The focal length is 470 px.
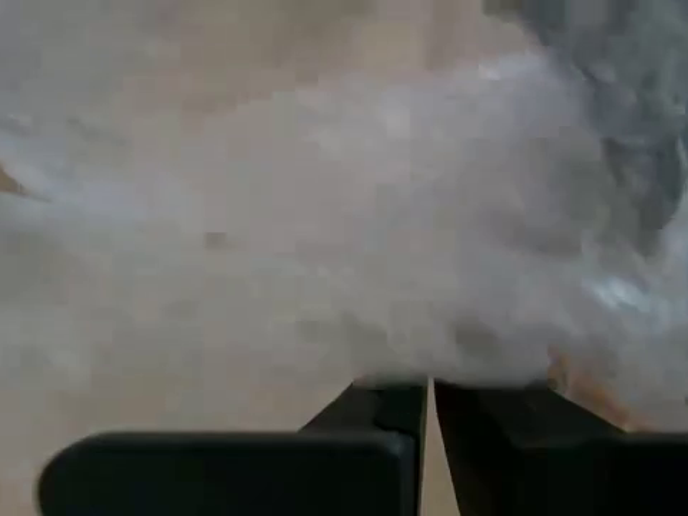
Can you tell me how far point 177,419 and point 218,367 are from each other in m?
0.022

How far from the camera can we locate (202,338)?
185 mm

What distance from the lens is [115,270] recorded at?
0.200m

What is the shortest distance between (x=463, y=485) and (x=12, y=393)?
0.170m

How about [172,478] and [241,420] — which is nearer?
[172,478]

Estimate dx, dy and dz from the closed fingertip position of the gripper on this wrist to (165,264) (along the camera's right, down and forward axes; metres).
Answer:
(-0.095, -0.017, 0.094)

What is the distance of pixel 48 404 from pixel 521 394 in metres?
0.173

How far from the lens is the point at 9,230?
208 millimetres

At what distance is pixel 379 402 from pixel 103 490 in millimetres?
37

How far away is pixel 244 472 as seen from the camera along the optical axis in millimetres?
35

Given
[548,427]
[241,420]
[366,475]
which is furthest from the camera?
[241,420]

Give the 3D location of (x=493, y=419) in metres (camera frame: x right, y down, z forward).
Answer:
(0.020, 0.022, 0.061)

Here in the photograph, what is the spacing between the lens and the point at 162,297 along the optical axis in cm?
19.4

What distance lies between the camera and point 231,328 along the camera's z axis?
0.614 feet

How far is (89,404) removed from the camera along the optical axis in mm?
176

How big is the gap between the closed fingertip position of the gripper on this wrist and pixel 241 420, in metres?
0.093

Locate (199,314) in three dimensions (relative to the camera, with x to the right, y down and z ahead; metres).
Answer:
(-0.057, 0.023, 0.191)

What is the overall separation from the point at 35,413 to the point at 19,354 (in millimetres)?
25

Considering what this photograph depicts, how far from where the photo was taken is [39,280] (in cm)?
19.8

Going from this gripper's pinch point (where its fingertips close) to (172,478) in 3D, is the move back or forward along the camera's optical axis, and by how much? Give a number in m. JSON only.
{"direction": "back", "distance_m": 0.072}

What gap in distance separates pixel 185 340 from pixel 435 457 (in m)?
0.104

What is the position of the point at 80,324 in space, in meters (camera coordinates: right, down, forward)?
(-0.101, 0.026, 0.189)

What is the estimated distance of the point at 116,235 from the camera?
0.681 feet

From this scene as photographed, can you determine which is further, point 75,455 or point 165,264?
point 165,264

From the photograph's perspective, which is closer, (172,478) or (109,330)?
(172,478)

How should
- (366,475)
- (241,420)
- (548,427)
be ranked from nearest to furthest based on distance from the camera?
(366,475), (548,427), (241,420)
